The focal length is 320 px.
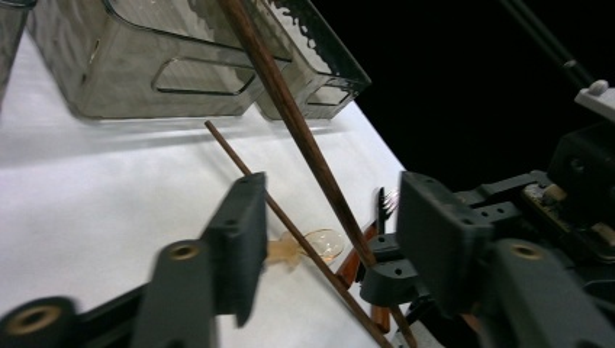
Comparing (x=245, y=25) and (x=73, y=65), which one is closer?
(x=245, y=25)

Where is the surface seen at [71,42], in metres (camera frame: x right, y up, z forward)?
(-0.132, 0.074, 0.174)

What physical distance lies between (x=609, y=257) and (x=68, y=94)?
0.949 feet

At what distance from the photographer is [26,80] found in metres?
0.183

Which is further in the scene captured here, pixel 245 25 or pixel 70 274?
pixel 70 274

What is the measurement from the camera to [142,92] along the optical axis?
20.0cm

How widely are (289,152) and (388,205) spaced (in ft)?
0.545

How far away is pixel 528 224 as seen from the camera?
160 mm

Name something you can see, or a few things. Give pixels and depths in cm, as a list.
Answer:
- long brown chopstick (290,109): 7.8 cm
- small amber spoon (324,242): 28.6 cm

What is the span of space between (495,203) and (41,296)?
0.726ft

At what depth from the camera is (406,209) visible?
3.90 inches

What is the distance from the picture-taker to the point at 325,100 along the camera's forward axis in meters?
0.379

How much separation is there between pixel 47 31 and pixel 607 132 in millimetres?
300

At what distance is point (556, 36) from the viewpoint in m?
0.868

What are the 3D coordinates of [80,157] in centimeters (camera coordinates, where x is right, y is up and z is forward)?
(-13.0, 1.0, 18.0)

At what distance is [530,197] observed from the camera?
16.1 centimetres

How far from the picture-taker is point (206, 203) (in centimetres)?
22.2

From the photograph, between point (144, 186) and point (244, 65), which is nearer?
point (144, 186)
